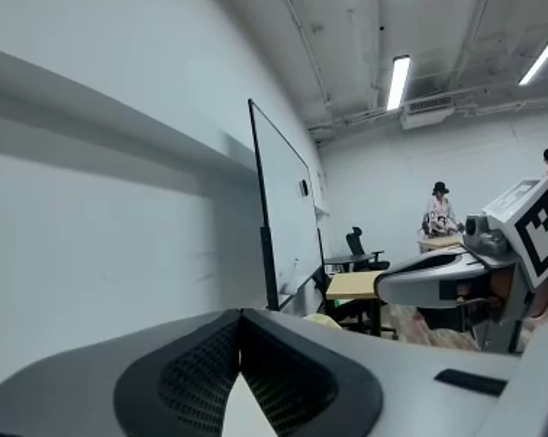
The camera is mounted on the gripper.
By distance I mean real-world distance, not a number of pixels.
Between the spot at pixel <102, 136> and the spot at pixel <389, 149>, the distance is five hundred nine centimetres.
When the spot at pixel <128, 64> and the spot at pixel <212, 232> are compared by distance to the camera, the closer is the spot at pixel <128, 64>.
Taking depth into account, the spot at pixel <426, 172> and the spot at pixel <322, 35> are three hundred forty-five centimetres apart.
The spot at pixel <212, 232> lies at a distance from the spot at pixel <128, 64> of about seventy-six centimetres.
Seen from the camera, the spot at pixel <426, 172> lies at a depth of four hundred thirteen centimetres.
